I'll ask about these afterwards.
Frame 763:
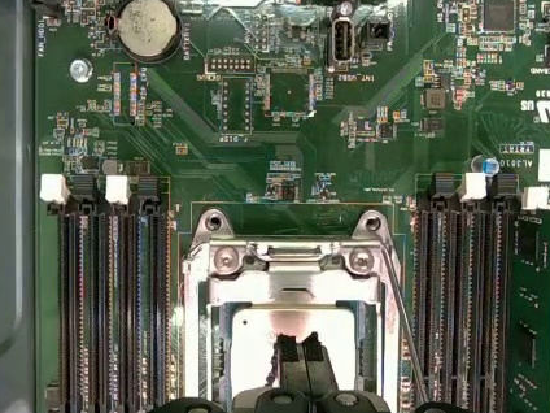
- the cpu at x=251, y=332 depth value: 0.17 m
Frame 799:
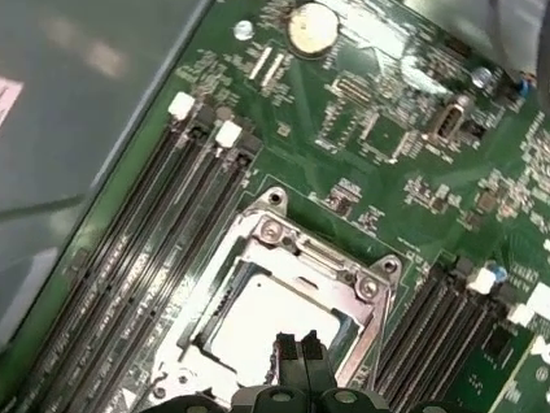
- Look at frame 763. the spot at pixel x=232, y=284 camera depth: 0.17 m
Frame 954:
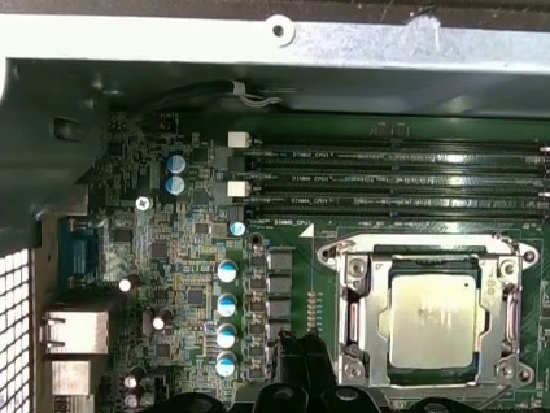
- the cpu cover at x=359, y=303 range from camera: 0.23 m
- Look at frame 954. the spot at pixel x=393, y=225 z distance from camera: 0.23 m
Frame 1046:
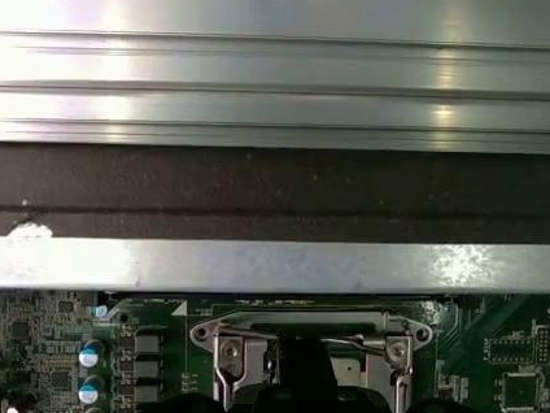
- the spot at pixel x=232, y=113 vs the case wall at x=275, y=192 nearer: the case wall at x=275, y=192
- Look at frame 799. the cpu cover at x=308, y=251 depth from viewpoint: 0.21 m
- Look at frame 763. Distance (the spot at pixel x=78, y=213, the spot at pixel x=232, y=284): 0.06 m
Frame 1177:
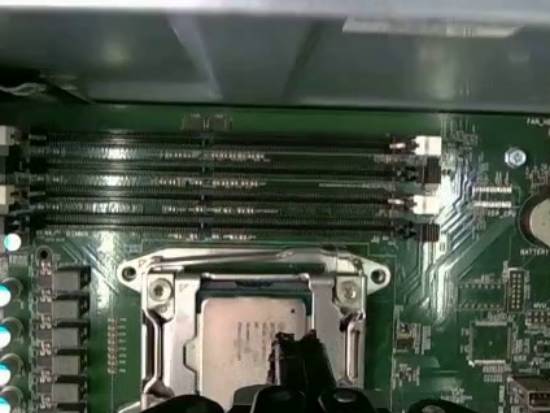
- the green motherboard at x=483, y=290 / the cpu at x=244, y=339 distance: 0.09 m
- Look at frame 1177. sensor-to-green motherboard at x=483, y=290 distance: 0.20 m
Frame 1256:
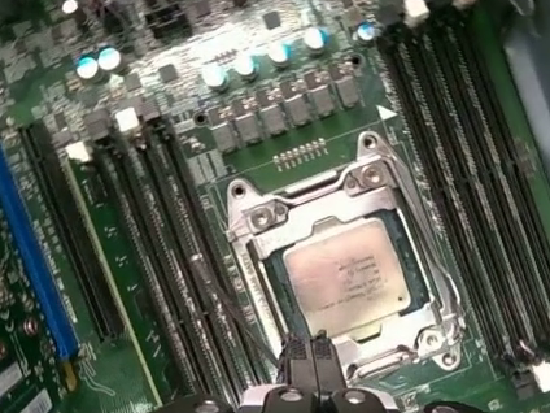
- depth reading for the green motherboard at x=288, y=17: 0.20 m
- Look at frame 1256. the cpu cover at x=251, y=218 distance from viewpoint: 0.20 m
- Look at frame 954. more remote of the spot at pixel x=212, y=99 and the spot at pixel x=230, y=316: the spot at pixel x=230, y=316
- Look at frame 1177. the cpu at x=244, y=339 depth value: 0.19 m
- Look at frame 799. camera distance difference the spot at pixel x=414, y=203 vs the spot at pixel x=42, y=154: 0.08 m
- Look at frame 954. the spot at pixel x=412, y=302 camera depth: 0.23 m
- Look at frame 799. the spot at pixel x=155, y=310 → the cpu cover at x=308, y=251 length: 0.07 m
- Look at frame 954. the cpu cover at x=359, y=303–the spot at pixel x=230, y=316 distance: 0.06 m
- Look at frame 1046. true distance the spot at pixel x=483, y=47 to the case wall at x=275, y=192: 0.22 m
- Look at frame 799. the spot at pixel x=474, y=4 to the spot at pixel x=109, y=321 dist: 0.21 m
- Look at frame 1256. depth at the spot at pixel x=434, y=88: 0.20 m
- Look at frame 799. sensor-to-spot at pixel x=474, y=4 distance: 0.23 m
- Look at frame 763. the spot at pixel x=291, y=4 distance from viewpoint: 0.18 m
